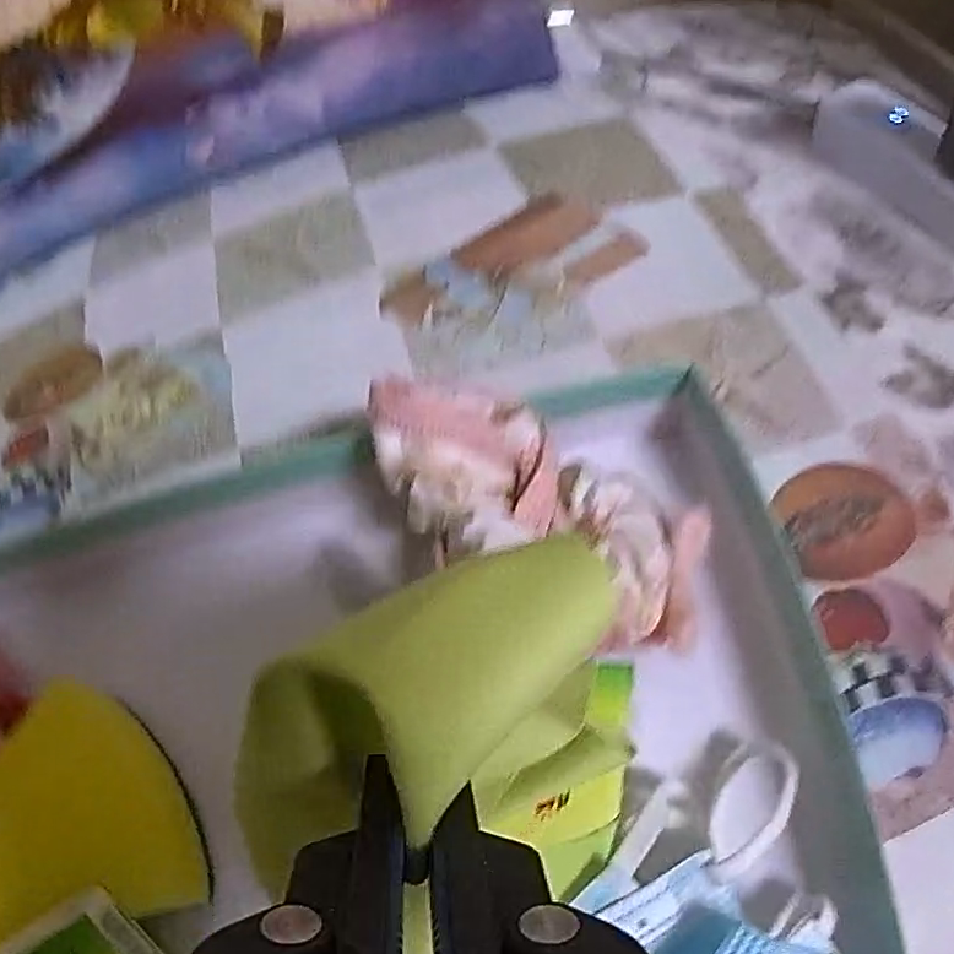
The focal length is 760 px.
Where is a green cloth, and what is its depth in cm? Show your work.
Location: (466, 678)
Opposite edges: (394, 594), (453, 800)
Size in the image = sqrt((453 - 394)^2 + (800 - 594)^2) = 214 px
Actual size: about 3.3 cm
Depth = focal length * actual size / size in the image = 760 * 3.3 / 214 = 11.7 cm
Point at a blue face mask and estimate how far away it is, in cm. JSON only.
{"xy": [684, 916], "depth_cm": 15.2}
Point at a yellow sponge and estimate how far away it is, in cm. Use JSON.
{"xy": [92, 806], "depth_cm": 18.1}
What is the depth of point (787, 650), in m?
0.18
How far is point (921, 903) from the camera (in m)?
0.15
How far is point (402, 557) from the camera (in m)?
0.23
